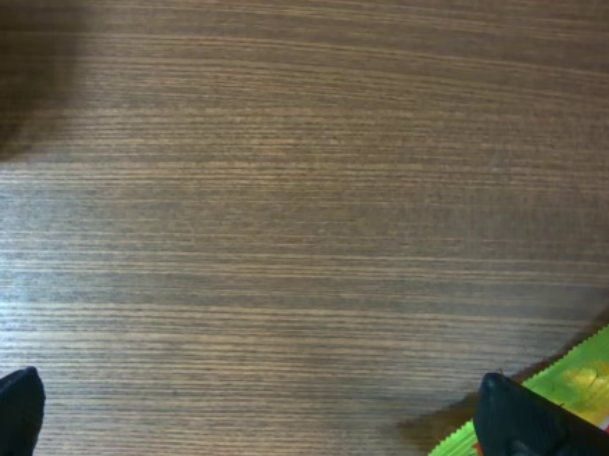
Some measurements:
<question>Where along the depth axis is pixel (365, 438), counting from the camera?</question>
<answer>It's roughly 7.7 inches from the lens.</answer>
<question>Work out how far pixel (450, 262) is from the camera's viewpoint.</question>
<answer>I'd estimate 8.4 inches.</answer>
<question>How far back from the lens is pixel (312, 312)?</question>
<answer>Around 8.0 inches.</answer>
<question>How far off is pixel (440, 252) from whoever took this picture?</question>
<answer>8.5 inches, roughly.</answer>
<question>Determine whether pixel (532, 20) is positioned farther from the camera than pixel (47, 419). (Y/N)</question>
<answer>Y</answer>
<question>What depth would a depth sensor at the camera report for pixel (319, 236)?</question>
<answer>I'd say 8.2 inches.</answer>
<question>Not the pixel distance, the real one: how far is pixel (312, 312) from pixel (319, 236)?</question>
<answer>Looks like 1.4 inches.</answer>
